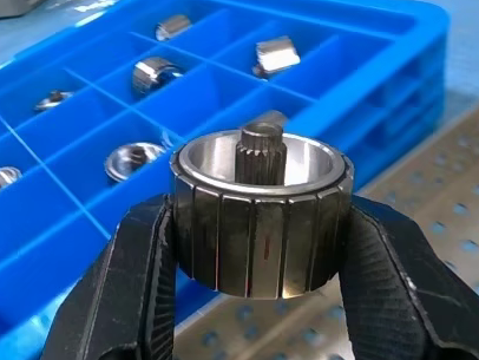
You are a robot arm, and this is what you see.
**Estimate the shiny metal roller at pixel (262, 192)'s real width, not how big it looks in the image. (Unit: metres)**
0.032m.

